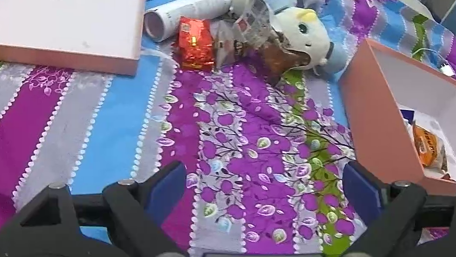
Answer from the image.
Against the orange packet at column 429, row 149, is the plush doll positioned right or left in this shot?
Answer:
left
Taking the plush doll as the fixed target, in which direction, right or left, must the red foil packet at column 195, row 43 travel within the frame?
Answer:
right
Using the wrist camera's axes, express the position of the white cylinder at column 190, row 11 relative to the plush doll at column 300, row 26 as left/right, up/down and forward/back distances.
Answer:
201 mm to the left, 24 mm up and 27 mm back
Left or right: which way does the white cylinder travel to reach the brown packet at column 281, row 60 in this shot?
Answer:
right
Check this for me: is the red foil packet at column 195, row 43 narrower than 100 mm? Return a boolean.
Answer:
true
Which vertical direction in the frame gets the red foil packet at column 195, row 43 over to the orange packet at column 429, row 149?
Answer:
down
